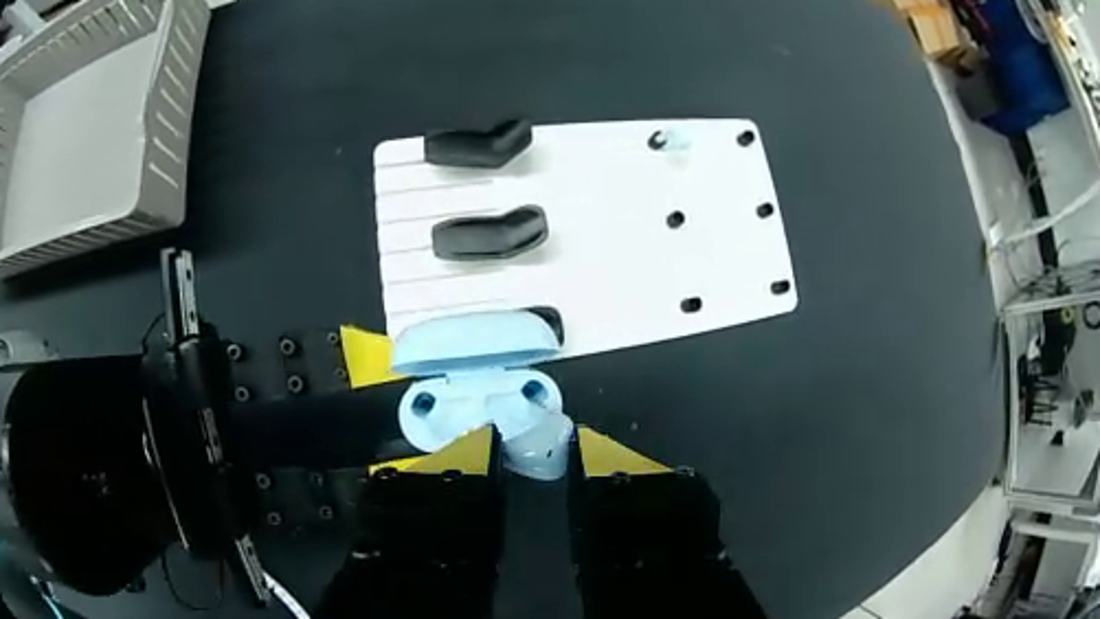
Give me the width of the lid located at (x=488, y=339), please. Give it in mm.
Answer: 15 millimeters
